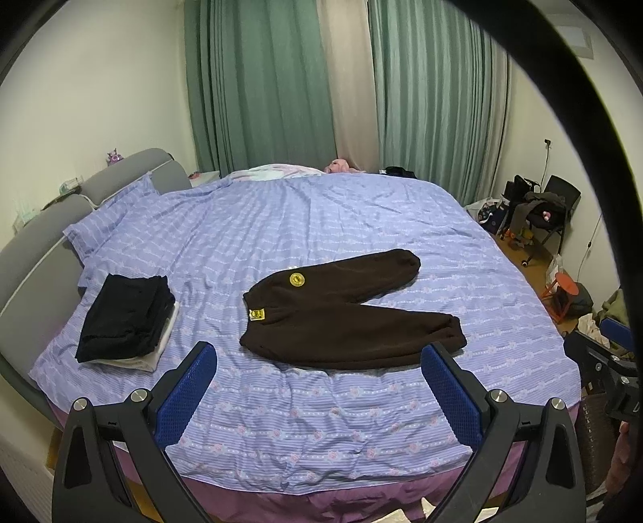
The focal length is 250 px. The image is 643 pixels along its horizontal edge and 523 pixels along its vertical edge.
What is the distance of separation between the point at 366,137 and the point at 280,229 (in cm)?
168.5

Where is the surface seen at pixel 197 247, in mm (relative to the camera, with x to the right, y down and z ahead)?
(-503, -110, 940)

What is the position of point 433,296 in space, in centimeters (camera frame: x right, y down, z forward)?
(35.3, 6.9, 70.3)

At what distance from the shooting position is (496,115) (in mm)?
1729

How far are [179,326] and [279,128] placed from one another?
2.136 m

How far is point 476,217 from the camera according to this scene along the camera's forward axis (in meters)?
2.239

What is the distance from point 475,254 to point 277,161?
2.077 metres

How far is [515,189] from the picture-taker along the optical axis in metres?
1.765

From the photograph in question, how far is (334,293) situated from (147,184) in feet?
4.364

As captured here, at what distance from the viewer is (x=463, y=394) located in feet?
0.232

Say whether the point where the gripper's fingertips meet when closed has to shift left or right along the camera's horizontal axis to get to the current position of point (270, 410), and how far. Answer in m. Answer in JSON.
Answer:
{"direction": "left", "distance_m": 0.102}

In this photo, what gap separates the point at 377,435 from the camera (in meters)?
0.415

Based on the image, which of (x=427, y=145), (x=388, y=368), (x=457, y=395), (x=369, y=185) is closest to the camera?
(x=457, y=395)

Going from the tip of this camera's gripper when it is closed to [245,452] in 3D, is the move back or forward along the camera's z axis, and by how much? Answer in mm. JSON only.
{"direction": "forward", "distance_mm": 262}

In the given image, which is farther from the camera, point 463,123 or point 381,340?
point 463,123

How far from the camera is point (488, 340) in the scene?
557mm

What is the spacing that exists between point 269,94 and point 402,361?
7.918ft

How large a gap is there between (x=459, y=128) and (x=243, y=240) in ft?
7.895

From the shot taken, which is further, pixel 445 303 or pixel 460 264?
pixel 460 264

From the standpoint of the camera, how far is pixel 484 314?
24.89 inches

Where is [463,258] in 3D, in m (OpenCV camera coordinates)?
(0.573, -0.060, 0.854)

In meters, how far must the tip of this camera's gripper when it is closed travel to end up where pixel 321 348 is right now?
0.448

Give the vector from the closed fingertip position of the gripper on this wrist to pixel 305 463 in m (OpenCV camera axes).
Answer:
(-0.025, 0.329, 0.243)

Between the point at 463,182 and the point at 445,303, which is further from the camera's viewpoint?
the point at 463,182

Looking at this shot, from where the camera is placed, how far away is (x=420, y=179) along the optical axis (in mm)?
2316

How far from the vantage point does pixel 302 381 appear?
51.5 centimetres

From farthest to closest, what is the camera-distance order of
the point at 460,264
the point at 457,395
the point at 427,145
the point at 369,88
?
the point at 427,145 → the point at 369,88 → the point at 460,264 → the point at 457,395
